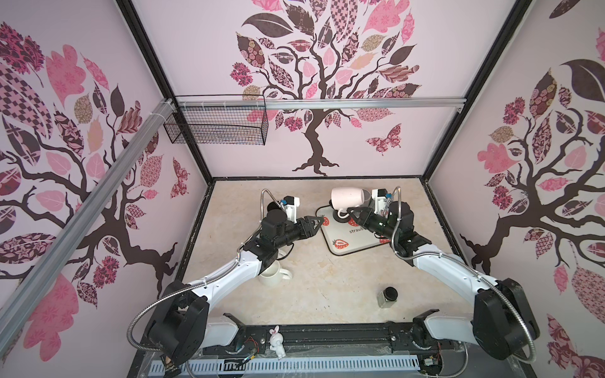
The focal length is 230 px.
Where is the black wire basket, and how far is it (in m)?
(249, 127), 0.830 m
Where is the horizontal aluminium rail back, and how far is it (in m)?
(452, 103), 0.944 m
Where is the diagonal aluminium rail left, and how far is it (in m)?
(63, 239), 0.501 m
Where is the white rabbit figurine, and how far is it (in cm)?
(276, 338), 73.4 cm
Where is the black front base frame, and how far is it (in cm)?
(387, 341), 76.0 cm
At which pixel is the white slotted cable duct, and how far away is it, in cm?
(409, 360), 72.2 cm
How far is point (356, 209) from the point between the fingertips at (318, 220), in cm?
13.6
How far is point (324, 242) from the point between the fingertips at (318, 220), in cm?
21.6
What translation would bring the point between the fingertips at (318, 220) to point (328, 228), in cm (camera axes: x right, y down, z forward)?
5.7, 6.0, 24.8
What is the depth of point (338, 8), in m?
0.718
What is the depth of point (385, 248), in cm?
97.1
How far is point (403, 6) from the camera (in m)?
0.717
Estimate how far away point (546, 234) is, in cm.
65.7
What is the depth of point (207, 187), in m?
1.249
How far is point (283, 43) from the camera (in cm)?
78.5
